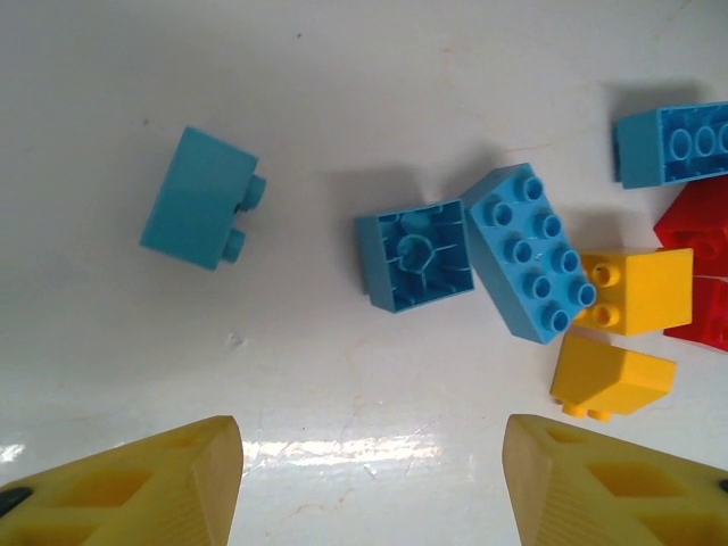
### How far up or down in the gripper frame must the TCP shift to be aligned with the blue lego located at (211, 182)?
4.4 cm up

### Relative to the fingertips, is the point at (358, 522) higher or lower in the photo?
lower

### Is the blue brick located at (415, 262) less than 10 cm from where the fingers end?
yes

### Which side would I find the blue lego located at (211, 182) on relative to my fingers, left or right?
left

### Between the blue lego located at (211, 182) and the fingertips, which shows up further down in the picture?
the fingertips

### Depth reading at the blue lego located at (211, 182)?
11.1 cm

